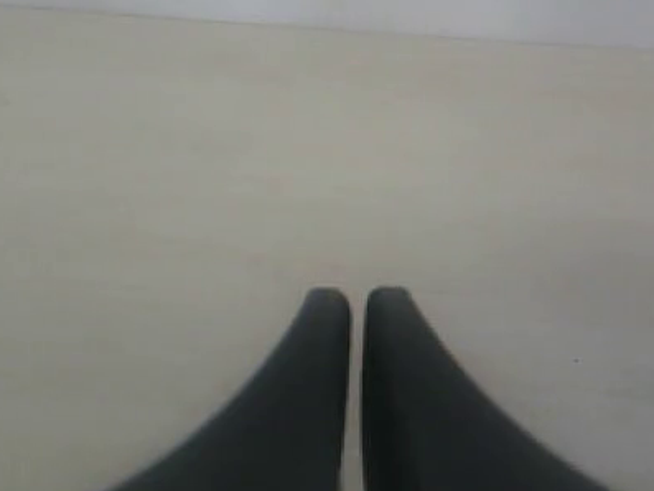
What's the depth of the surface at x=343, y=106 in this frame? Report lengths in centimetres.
56.8 centimetres.
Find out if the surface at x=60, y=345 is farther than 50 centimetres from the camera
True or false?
False.
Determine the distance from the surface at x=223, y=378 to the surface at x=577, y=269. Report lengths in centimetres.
20.0 centimetres.
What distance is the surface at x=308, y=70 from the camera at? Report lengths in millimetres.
609 millimetres.
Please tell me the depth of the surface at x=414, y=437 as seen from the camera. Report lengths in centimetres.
7.7 centimetres.
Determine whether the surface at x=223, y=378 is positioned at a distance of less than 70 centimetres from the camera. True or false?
True.
